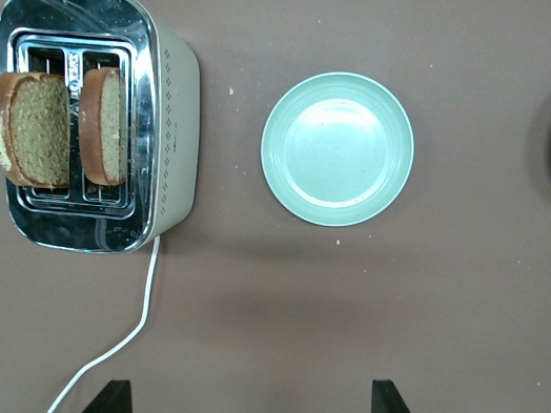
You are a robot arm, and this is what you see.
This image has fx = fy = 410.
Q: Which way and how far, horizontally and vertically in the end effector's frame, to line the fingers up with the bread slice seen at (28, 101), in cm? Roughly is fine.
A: left 21 and up 16
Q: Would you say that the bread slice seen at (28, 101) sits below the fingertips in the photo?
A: no
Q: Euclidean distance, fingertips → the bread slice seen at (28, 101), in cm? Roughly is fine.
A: 34
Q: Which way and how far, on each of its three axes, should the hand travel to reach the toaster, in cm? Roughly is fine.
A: left 18, up 23 and forward 22
